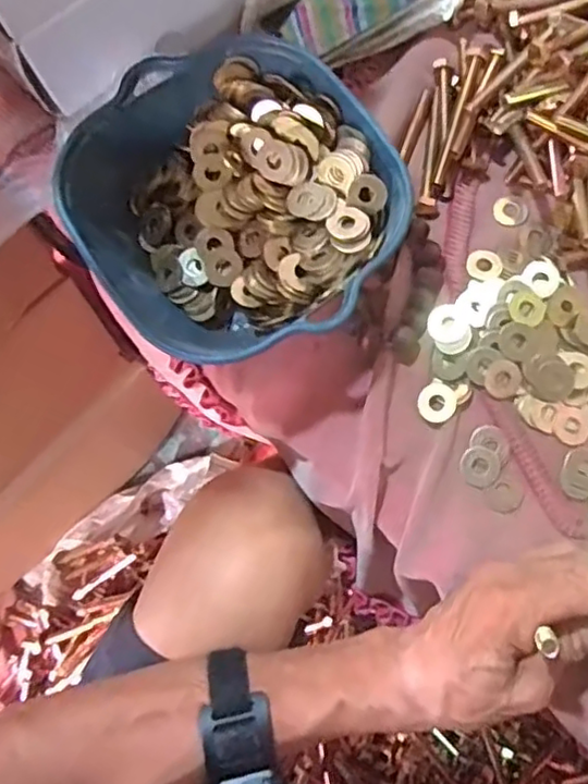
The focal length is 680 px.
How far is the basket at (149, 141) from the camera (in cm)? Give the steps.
Endpoints: (131, 67), (334, 330)
Physical size: about 21.7 cm
Size in the image = sqrt((334 - 131)^2 + (330 - 67)^2) = 332 px
Depth = focal length * physical size / size in the image = 680 * 21.7 / 332 = 44.4 cm
